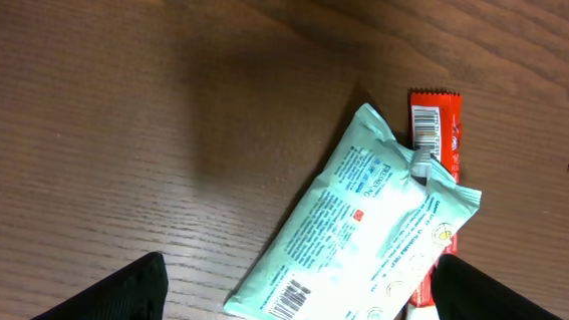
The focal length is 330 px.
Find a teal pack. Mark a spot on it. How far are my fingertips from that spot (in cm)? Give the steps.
Where the fingertips would meet: at (294, 272), depth: about 9.5 cm
Teal pack: at (362, 238), depth: about 16.3 cm
Ahead = object depth - fingertip depth = 16.3 - 9.5 = 6.8 cm
Right of the fingertips: about 3.4 cm
Down from the fingertips: about 0.7 cm
Total distance = sqrt(ahead^2 + right^2 + down^2) = sqrt(6.8^2 + 3.4^2 + 0.7^2) = 7.6 cm
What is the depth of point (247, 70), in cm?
17.1
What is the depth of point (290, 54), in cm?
17.3
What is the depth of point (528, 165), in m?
0.202
